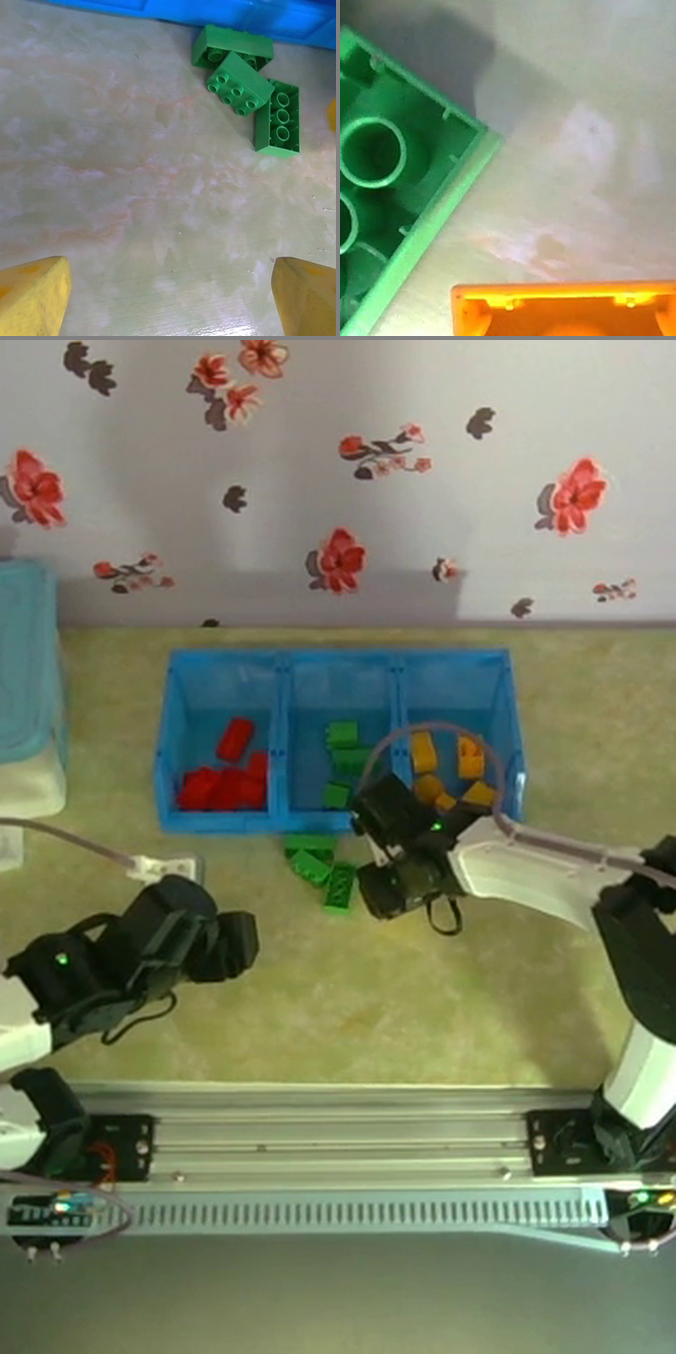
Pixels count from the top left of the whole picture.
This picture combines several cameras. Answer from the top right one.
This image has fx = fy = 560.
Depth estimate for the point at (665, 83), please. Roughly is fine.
That's 5 in.
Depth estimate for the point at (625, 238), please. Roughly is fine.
That's 5 in.
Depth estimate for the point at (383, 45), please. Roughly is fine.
That's 5 in.
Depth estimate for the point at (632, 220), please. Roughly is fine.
That's 5 in.
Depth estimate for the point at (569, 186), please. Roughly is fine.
That's 5 in.
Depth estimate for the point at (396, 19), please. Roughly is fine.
That's 5 in.
